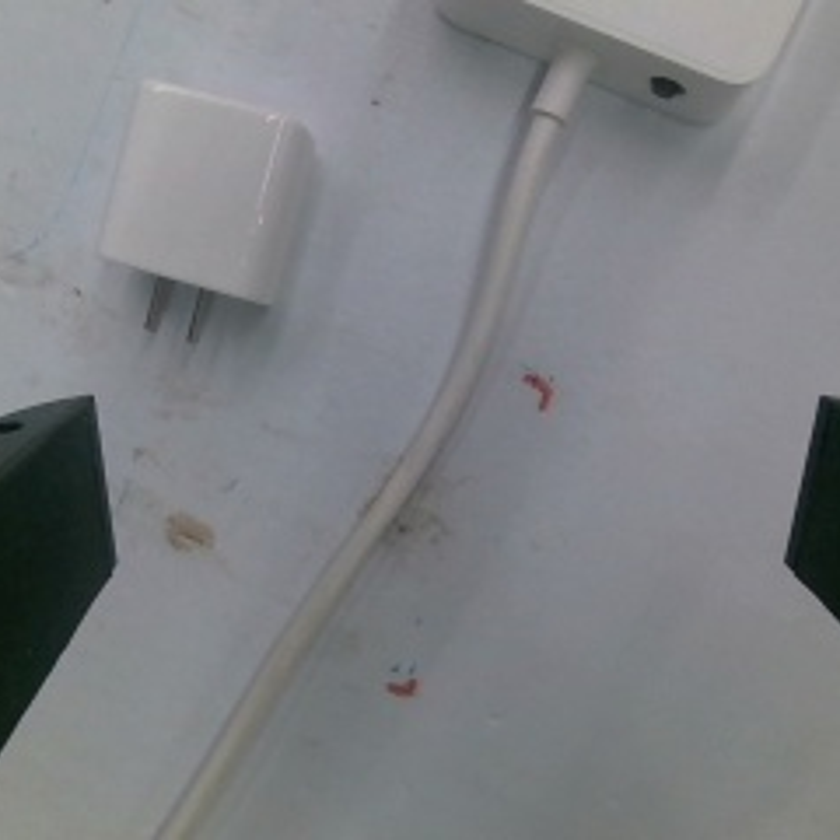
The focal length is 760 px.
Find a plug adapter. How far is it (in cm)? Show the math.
Location: (204, 218)
Endpoints: (115, 195), (294, 242)
Size in pixels = sqrt((294 - 115)^2 + (242 - 195)^2) = 185 px
Actual size ≈ 4.9 cm
Distance from the camera = focal length * actual size / size in pixels = 760 * 4.9 / 185 = 20.1 cm
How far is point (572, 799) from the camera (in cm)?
21.5
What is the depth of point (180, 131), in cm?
20.0
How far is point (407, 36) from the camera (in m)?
0.209
